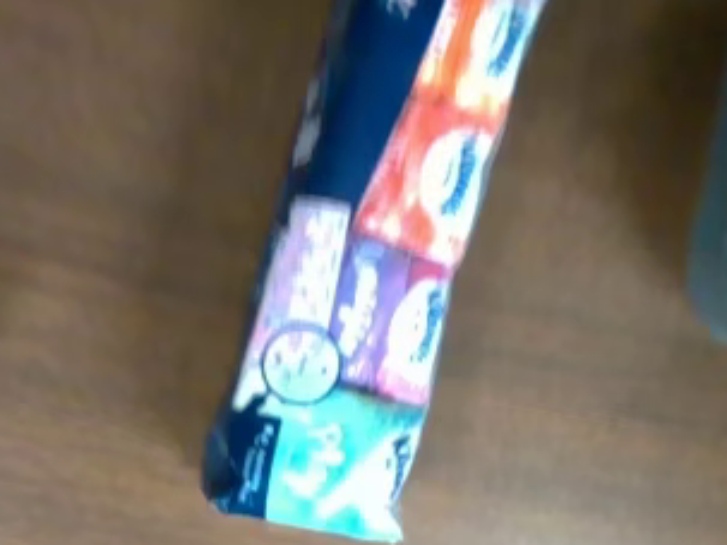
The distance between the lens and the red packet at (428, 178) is 27.5 centimeters.
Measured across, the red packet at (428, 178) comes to 3.9 centimeters.
